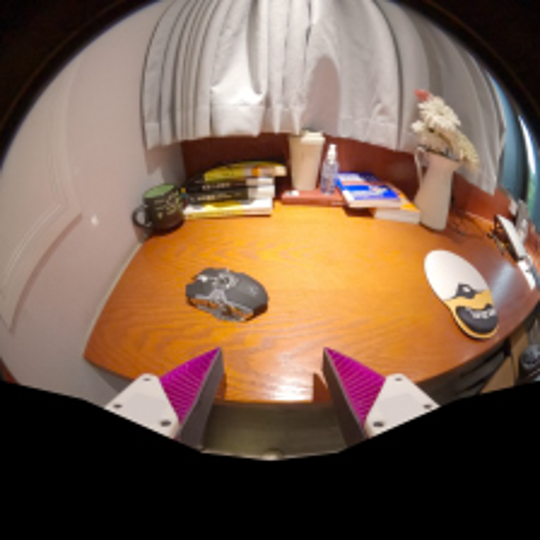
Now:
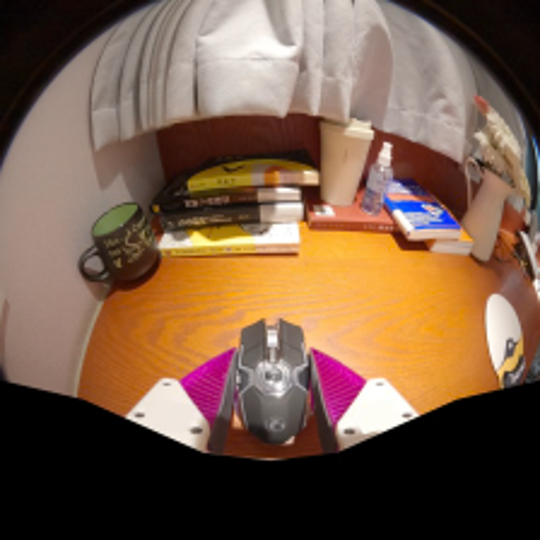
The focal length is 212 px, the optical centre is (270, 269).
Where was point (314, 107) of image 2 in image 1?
[276, 128]
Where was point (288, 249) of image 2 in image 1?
[264, 212]
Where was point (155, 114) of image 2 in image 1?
[188, 132]
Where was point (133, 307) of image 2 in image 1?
[165, 243]
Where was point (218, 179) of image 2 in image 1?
[223, 173]
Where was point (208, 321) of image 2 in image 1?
[212, 245]
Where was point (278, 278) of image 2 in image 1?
[256, 226]
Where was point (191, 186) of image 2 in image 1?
[206, 177]
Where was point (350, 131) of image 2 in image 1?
[305, 140]
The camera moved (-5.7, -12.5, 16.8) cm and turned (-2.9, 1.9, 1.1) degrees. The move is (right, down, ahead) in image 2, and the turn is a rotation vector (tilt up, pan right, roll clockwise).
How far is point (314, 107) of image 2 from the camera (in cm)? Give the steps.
Match in image 1: (276, 128)
Lens distortion: too large to triangulate
Depth ≈ 19.1 cm
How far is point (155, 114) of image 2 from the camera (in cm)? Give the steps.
Match in image 1: (188, 132)
Lens distortion: too large to triangulate
Depth ≈ 17.2 cm
